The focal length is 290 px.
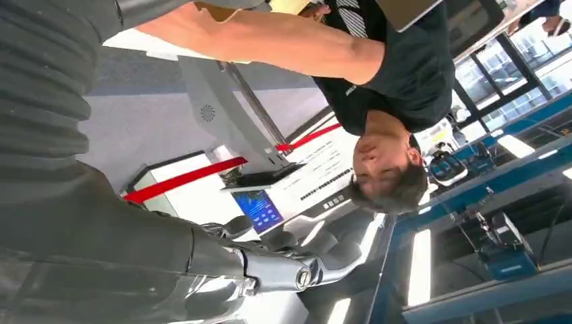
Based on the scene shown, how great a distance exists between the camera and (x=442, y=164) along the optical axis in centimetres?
212.6

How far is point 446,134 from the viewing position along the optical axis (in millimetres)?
2009

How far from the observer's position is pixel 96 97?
5.966ft
